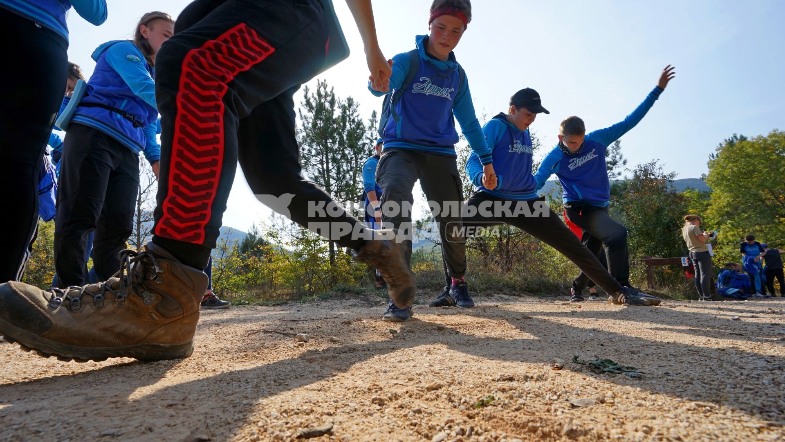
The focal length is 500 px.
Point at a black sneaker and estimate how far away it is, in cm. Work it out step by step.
Location: (633, 297)
Opposite edges: (608, 296), (658, 300)
Size in the image = sqrt((658 - 608)^2 + (300 - 296)^2) = 50 px
Actual size ≈ 28.1 cm
Depth = focal length * actual size / size in the image = 500 * 28.1 / 50 = 281.0 cm
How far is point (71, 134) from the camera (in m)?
2.001
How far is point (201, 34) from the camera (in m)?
1.191
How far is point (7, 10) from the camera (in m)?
1.304
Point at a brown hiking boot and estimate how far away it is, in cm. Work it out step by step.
Location: (389, 267)
Opposite edges: (373, 231), (411, 304)
Size in the image = sqrt((411 - 373)^2 + (304 - 231)^2) = 82 px
Actual size ≈ 24.6 cm
Depth = focal length * actual size / size in the image = 500 * 24.6 / 82 = 150.0 cm
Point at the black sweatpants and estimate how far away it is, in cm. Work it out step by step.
Location: (538, 229)
Opposite edges: (470, 197), (621, 287)
Size in the image = sqrt((621 - 470)^2 + (287 - 197)^2) = 176 px
Actual size ≈ 102.1 cm
Depth = focal length * actual size / size in the image = 500 * 102.1 / 176 = 290.1 cm
